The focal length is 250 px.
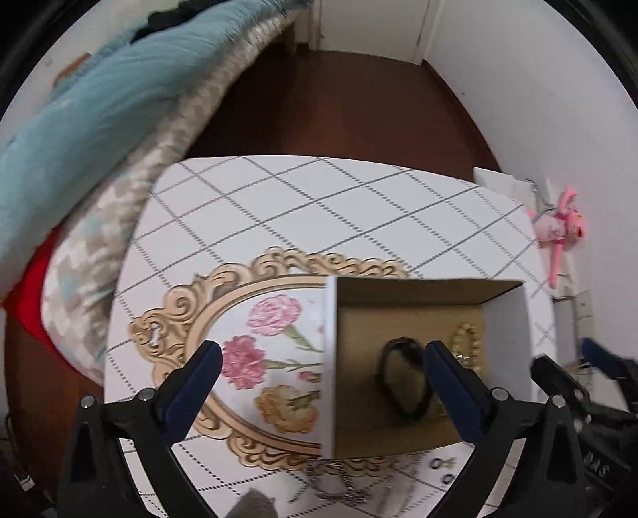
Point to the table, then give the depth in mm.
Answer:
(319, 199), 259 mm

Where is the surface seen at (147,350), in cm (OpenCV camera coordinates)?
(-17.4, 8.0, 19.0)

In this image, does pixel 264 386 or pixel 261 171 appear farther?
pixel 261 171

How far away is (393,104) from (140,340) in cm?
142.6

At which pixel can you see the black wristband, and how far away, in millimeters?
(403,383), 194 millimeters

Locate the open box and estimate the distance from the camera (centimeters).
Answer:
(411, 315), 21.6 centimeters

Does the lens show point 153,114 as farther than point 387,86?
No

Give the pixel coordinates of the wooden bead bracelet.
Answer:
[467,343]

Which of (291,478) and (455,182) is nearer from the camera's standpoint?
(291,478)

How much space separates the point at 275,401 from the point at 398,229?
0.685 feet

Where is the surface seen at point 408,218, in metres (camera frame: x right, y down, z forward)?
(0.096, -0.059, 0.257)

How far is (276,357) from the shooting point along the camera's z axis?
7.86 inches

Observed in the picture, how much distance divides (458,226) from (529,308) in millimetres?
137

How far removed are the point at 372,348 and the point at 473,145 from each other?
1.331 metres

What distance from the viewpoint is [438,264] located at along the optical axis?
23.9 cm

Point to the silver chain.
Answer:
[339,484]

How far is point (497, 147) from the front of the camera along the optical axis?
818 millimetres

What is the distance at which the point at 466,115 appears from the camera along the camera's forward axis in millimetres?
1008

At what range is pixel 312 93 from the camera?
104.8 centimetres

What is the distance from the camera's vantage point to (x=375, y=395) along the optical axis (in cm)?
19.0

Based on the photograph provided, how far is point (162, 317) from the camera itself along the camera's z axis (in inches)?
8.02

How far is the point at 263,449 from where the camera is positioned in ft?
0.551
